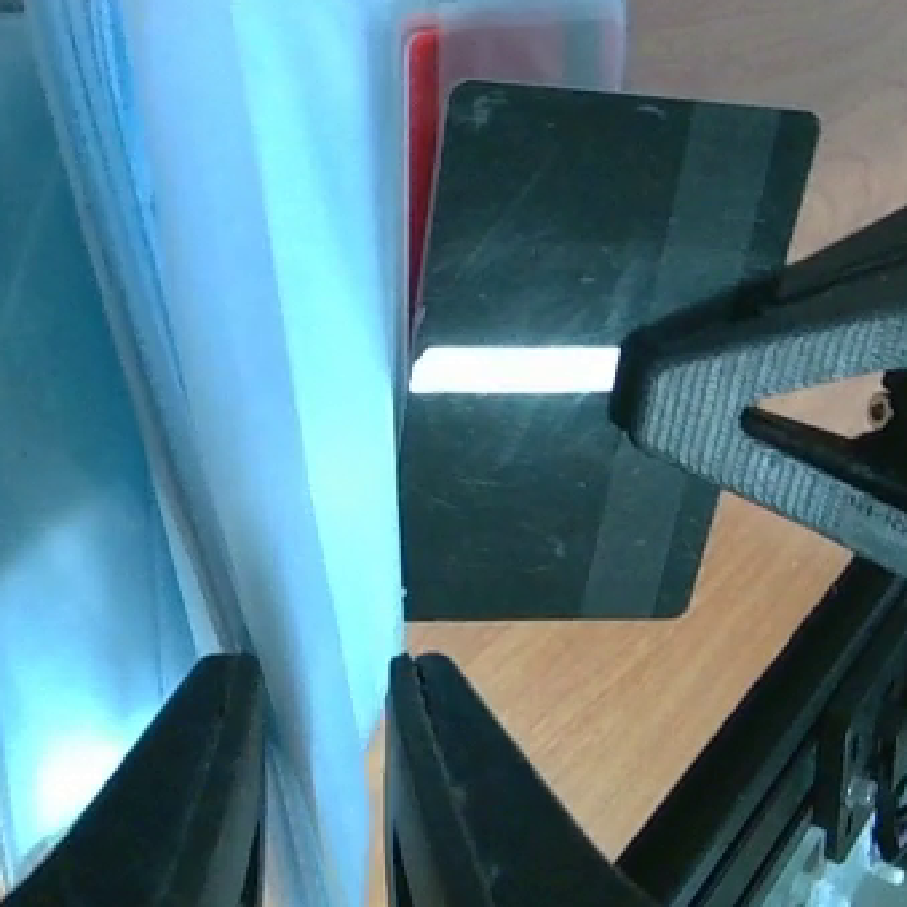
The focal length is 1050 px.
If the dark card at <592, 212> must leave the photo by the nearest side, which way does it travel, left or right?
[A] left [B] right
[B]
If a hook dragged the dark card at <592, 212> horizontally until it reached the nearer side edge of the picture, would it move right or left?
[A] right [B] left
[A]
